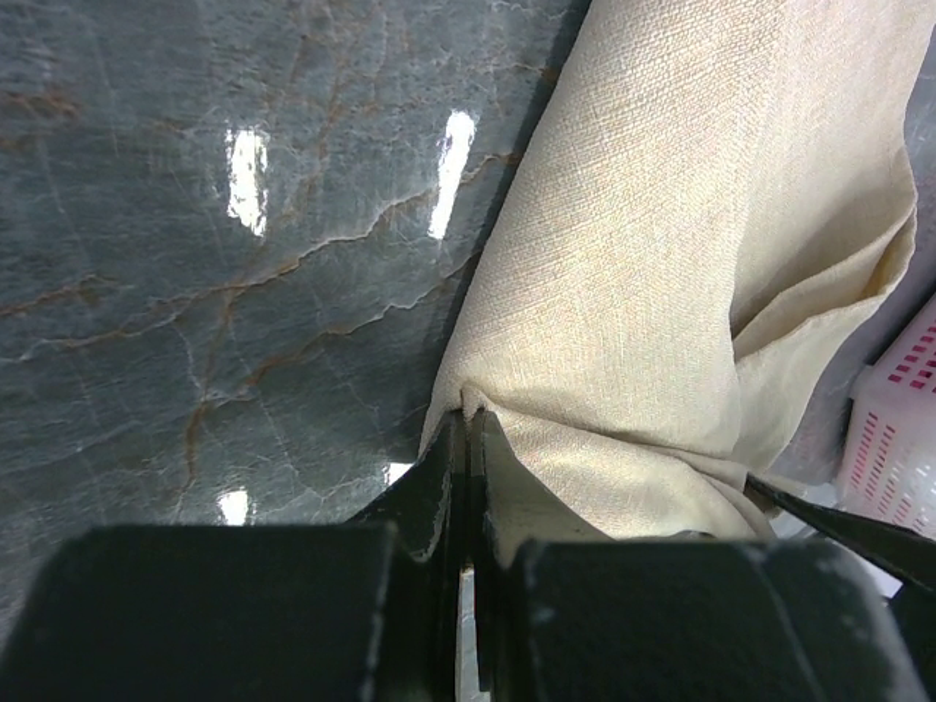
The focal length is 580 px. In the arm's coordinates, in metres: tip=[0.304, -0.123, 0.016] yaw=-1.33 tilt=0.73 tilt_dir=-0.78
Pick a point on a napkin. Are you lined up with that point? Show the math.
Napkin: at (688, 220)
Where the gripper would land if lowered vertically: (450, 408)
Offset right in the picture ≈ 0.070 m
Offset up in the picture ≈ 0.042 m
Picture right, in the arm's axes = (cos(yaw), sin(yaw)) = (cos(-1.33), sin(-1.33)) = (0.238, -0.971)
Picture up, in the arm's axes = (-sin(yaw), cos(yaw)) = (0.971, 0.238)
Move = offset right × picture right + offset up × picture up = 0.070 × (0.238, -0.971) + 0.042 × (0.971, 0.238) = (0.057, -0.058) m
Target = tip + move = (0.304, -0.123) + (0.057, -0.058) = (0.361, -0.181) m
Length of the move = √(0.057² + (-0.058)²) = 0.081 m
Lined up (within 0.02 m)? 0.081 ≥ 0.02, so no
